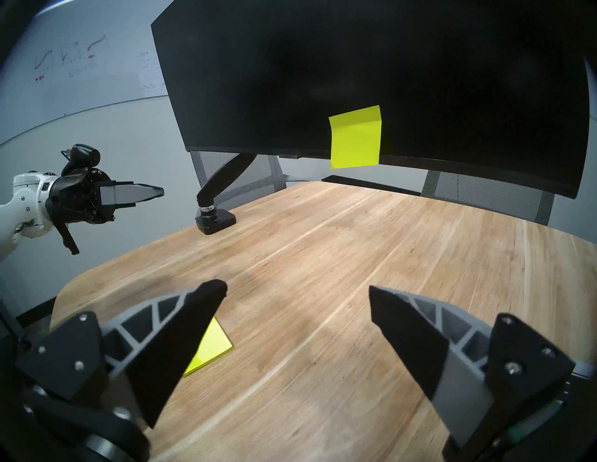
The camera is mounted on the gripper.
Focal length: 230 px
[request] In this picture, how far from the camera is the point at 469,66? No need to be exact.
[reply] 7 inches
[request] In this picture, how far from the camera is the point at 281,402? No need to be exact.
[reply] 9 inches
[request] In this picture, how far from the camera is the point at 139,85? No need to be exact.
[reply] 53 inches
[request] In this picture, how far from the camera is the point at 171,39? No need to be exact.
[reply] 18 inches
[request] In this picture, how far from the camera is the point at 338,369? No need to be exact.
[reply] 11 inches
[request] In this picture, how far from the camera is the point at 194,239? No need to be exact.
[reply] 23 inches
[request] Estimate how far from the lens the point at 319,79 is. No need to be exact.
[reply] 11 inches
